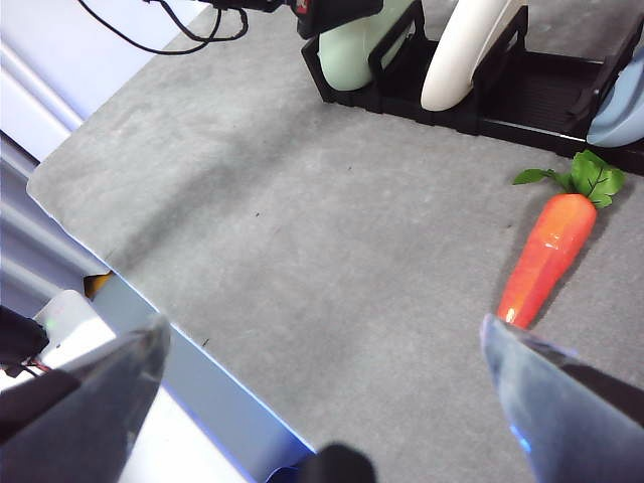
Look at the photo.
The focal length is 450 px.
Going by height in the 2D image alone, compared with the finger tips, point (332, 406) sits lower.
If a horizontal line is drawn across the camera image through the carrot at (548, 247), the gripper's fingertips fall below it.
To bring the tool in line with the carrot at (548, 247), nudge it right.
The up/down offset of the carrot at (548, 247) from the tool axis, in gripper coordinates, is 6.2 cm down.
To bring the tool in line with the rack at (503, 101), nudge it right.
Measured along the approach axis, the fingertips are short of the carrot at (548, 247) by 21.6 cm.
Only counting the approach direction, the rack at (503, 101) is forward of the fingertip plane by 39.1 cm.
